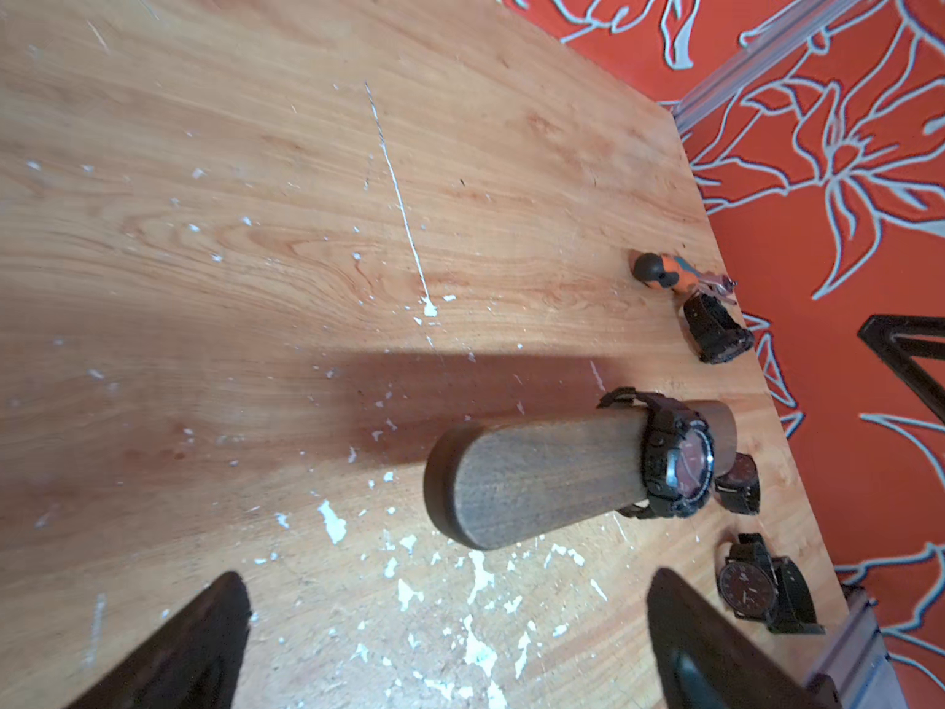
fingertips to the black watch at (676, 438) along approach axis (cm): 11.7
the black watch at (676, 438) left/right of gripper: right
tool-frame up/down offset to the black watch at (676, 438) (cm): down by 4.9
